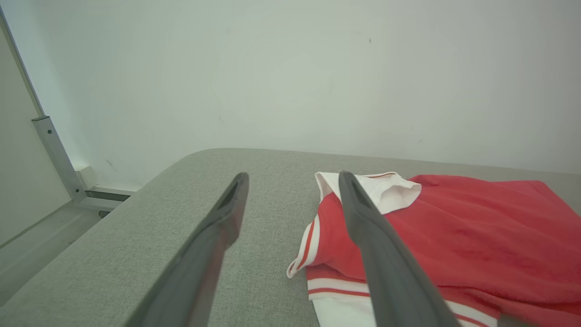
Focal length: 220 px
(1) Estimate how far from the lens the spot at column 363, row 17 is.
Solution: 519 mm.
(2) does the spot at column 249, row 33 sit further than 1000 mm away from the lens
Solution: No.
(3) Where along the depth axis is the spot at column 302, row 246, counting from the camera?
Solution: 202 mm.
(4) Checking: how far is the spot at column 347, row 100 from my camera right now?
Solution: 610 mm.
(5) I want the depth gap: how far behind the spot at column 288, row 167 is the spot at column 91, row 159?
Solution: 370 mm.
(6) Please report the distance between the lens and the spot at column 153, row 174.
Solution: 791 mm.
